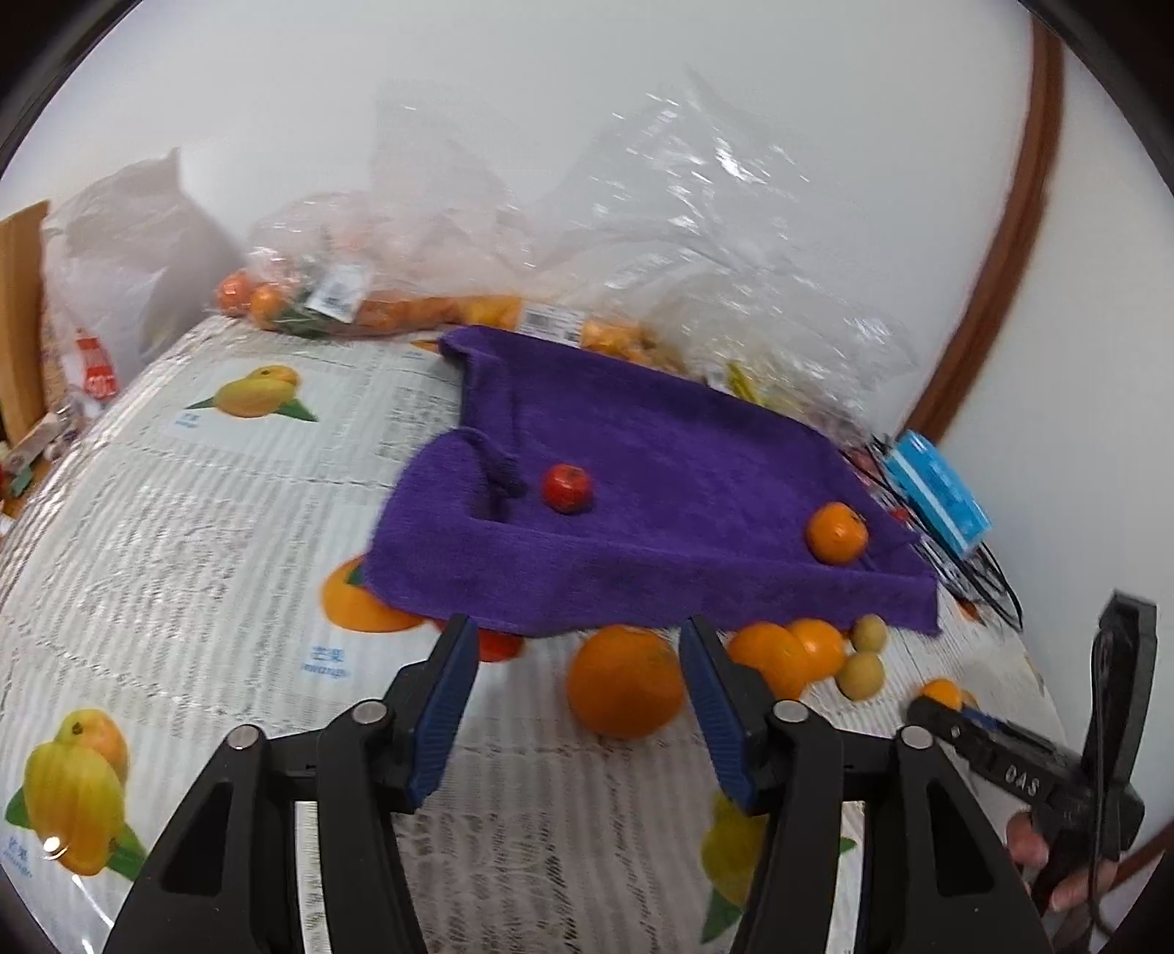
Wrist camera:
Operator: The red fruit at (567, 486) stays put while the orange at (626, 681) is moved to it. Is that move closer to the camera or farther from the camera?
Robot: farther
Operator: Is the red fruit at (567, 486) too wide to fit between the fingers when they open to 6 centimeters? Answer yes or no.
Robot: no
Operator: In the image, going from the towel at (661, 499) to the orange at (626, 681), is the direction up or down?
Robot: down
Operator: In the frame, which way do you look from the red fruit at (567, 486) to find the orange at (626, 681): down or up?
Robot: down
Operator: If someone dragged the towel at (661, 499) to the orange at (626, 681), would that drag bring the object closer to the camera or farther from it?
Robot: closer
